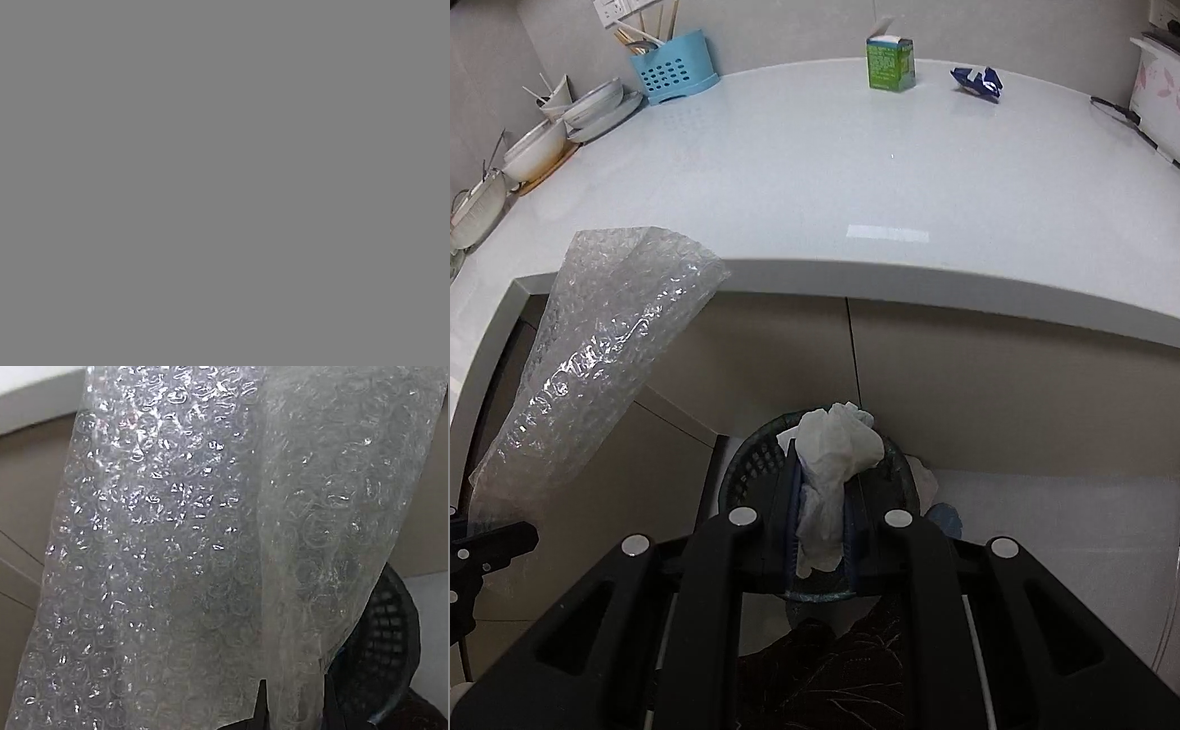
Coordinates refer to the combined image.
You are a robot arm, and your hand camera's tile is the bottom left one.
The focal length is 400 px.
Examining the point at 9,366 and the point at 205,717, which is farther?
the point at 9,366

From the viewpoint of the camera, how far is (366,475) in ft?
0.432

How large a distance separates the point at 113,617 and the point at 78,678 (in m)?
0.028

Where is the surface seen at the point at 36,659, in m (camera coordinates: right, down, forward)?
(-0.080, 0.043, 0.152)

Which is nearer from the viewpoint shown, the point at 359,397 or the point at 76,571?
the point at 359,397

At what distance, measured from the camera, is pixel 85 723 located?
0.137 metres

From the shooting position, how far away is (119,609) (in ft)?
0.494

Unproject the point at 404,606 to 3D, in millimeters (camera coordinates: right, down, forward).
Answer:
(238, 75, 492)

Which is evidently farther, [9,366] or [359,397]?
[9,366]

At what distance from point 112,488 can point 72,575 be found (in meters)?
0.040

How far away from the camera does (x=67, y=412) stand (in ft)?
0.853

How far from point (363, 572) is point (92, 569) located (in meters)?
0.105

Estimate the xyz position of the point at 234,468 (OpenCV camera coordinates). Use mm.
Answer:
(3, -32, 159)

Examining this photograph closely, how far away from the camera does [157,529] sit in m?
0.157

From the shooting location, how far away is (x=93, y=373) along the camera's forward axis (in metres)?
0.172

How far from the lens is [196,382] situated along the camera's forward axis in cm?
16.4

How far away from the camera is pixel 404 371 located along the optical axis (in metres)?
0.133

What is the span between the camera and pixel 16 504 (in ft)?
1.244

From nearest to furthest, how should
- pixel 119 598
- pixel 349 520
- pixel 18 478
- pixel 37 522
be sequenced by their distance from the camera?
pixel 349 520, pixel 119 598, pixel 18 478, pixel 37 522

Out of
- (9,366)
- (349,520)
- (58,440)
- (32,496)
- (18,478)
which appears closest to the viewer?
(349,520)

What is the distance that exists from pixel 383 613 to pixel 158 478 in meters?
0.467

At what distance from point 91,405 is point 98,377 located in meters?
0.014

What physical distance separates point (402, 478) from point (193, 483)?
0.079 m
